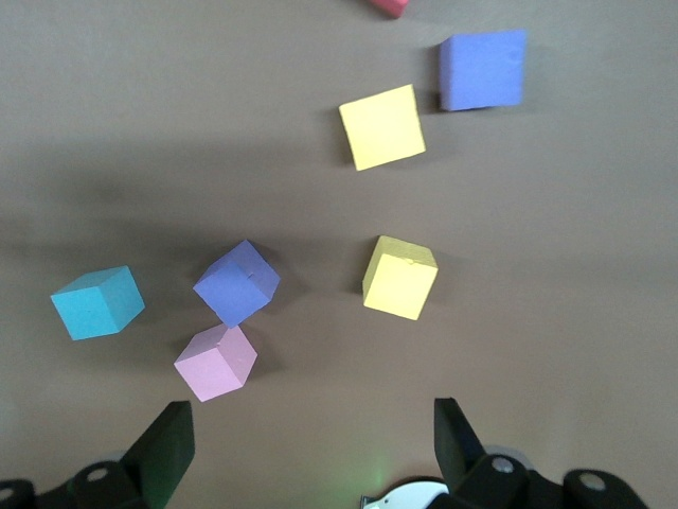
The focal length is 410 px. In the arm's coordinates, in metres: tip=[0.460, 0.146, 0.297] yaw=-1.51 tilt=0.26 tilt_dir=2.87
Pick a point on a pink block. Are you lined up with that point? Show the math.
Pink block: pixel (215, 363)
Spot straight below the gripper: (352, 210)
Error right in the image ≈ -0.152 m
Error up in the image ≈ -0.161 m
Image right, in the arm's axes = (cos(yaw), sin(yaw)) = (cos(-1.51), sin(-1.51)) = (0.061, -0.998)
Image up, in the arm's axes = (-sin(yaw), cos(yaw)) = (0.998, 0.061)
Move = error right * image right + error up * image up = -0.152 * (0.061, -0.998) + (-0.161) * (0.998, 0.061) = (-0.170, 0.142) m
Goal = tip + move = (0.460, 0.146) + (-0.170, 0.142) = (0.290, 0.288) m
Length of the move = sqrt((-0.170)^2 + 0.142^2) = 0.222 m
Lined up (within 0.02 m)? 0.222 >= 0.02, so no
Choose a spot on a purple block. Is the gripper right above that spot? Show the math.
Purple block: pixel (238, 283)
Spot straight below the gripper: (352, 210)
Error right in the image ≈ -0.114 m
Error up in the image ≈ -0.061 m
Image right, in the arm's axes = (cos(yaw), sin(yaw)) = (cos(-1.51), sin(-1.51)) = (0.061, -0.998)
Image up, in the arm's axes = (-sin(yaw), cos(yaw)) = (0.998, 0.061)
Move = error right * image right + error up * image up = -0.114 * (0.061, -0.998) + (-0.061) * (0.998, 0.061) = (-0.068, 0.110) m
Goal = tip + move = (0.460, 0.146) + (-0.068, 0.110) = (0.392, 0.256) m
Length of the move = sqrt((-0.068)^2 + 0.110^2) = 0.129 m
Lined up (within 0.02 m)? 0.129 >= 0.02, so no
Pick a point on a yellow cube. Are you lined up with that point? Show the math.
Yellow cube: pixel (400, 273)
Spot straight below the gripper: (352, 210)
Error right in the image ≈ 0.051 m
Error up in the image ≈ -0.049 m
Image right, in the arm's axes = (cos(yaw), sin(yaw)) = (cos(-1.51), sin(-1.51)) = (0.061, -0.998)
Image up, in the arm's axes = (-sin(yaw), cos(yaw)) = (0.998, 0.061)
Move = error right * image right + error up * image up = 0.051 * (0.061, -0.998) + (-0.049) * (0.998, 0.061) = (-0.046, -0.054) m
Goal = tip + move = (0.460, 0.146) + (-0.046, -0.054) = (0.414, 0.092) m
Length of the move = sqrt((-0.046)^2 + (-0.054)^2) = 0.071 m
Lined up (within 0.02 m)? 0.071 >= 0.02, so no
